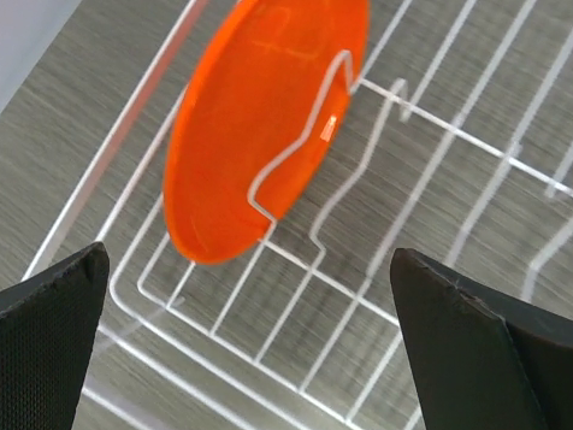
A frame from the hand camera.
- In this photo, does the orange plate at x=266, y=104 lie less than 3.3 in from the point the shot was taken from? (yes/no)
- No.
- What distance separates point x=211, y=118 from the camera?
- 6.8 in.
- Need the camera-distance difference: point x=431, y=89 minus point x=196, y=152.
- 4.5 in.
